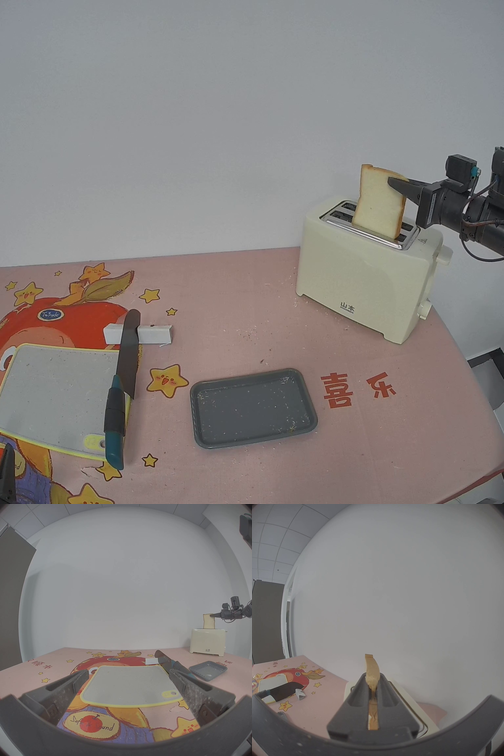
[request] In this photo, does the bread @ (x=371, y=675) lie less than 10 cm from the point the shot was taken from?
a) No
b) Yes
[reply] b
[request] Quick one: point (x=404, y=576) nearer the lens than point (x=330, y=612)?
a) Yes
b) No
[reply] a
[request] Give me the direct distance from point (x=336, y=695) to the bread @ (x=371, y=675).
a) 13 cm
b) 38 cm
c) 22 cm
d) 7 cm
[reply] b
[request] What's the depth to point (x=336, y=695)?
a) 30 cm
b) 53 cm
c) 17 cm
[reply] a
[request] Where along the depth axis is point (x=357, y=602), counting from the camera?
a) 36 cm
b) 52 cm
[reply] a
[request] Given 100 cm, is point (x=321, y=579) nearer the camera than that?
a) Yes
b) No
[reply] a
[request] Where along the depth axis is point (x=374, y=609), counting from the camera?
a) 32 cm
b) 16 cm
[reply] a
[request] How far does point (x=340, y=617) lie from the point of view of this shot?
a) 41 cm
b) 66 cm
c) 26 cm
[reply] a
